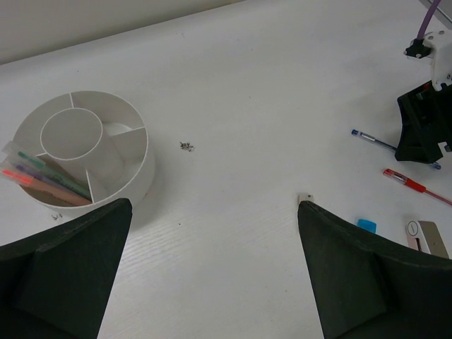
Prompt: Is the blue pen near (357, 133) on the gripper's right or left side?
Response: Right.

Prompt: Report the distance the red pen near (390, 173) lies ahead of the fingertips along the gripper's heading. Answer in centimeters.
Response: 19.1 cm.

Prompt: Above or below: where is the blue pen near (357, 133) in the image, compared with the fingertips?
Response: Above.

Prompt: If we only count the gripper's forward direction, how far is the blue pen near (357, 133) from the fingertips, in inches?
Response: 10.2 in.

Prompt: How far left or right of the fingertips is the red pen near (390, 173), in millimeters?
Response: Right by 264 mm.

